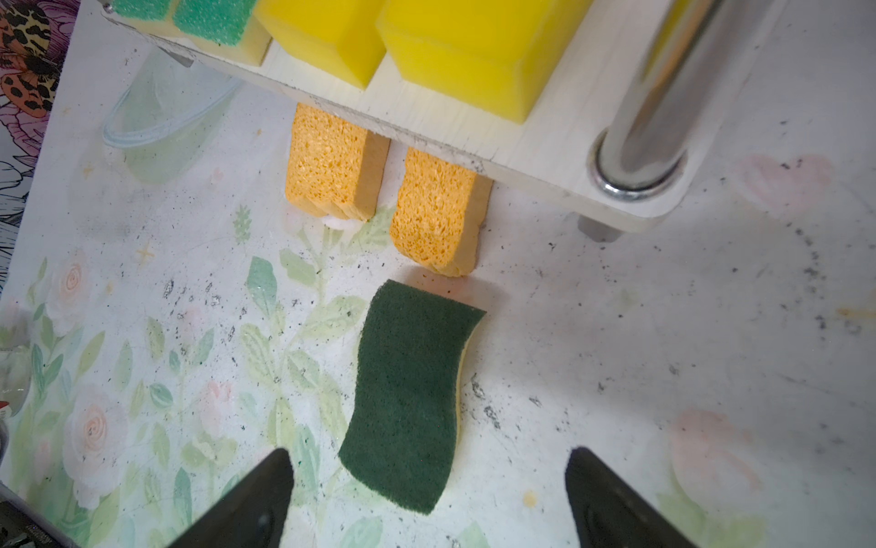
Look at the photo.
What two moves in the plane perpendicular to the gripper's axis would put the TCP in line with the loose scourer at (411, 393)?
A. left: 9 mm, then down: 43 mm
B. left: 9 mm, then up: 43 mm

A

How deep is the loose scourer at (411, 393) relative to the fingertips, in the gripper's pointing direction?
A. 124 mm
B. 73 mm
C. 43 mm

B

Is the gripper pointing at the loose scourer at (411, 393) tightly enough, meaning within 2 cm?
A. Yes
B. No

B

